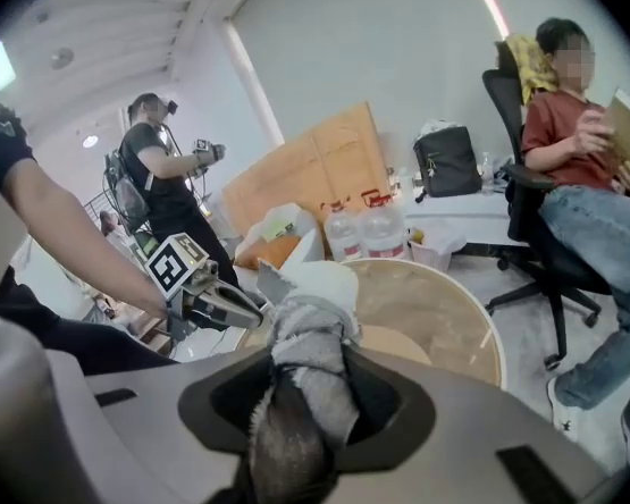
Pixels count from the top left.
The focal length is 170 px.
Operator: What is the distance between the bunched grey-white cloth @ [305, 351] and the grey cloth @ [305, 324], measured point to point?
Robot: Around 0.6 inches.
Operator: From this vantage point, how far off is the spot @ [320, 280]?
Robot: Around 4.4 inches.
Operator: The grey cloth @ [305, 324] is how far from the camera?
Robot: Around 3.7 inches.
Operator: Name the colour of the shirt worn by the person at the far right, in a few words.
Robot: Dark red
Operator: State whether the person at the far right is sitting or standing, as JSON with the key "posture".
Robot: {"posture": "sitting"}
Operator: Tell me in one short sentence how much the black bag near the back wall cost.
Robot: I can't tell what the black bag cost from a photo.
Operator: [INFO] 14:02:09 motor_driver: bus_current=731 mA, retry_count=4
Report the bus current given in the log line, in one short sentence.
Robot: The bus current is 731 mA.
